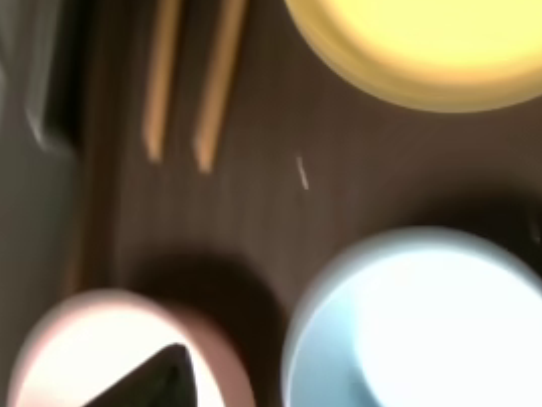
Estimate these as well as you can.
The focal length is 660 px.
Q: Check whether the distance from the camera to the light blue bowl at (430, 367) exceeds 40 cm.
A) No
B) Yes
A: A
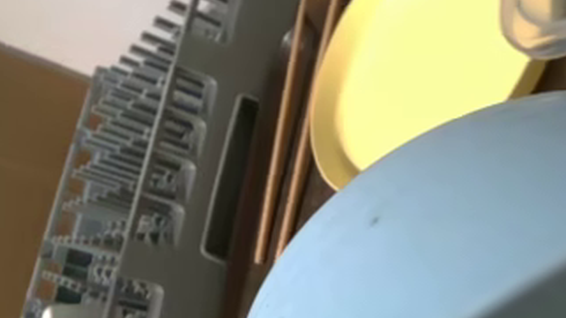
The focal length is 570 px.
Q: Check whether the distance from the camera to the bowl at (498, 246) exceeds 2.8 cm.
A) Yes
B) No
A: A
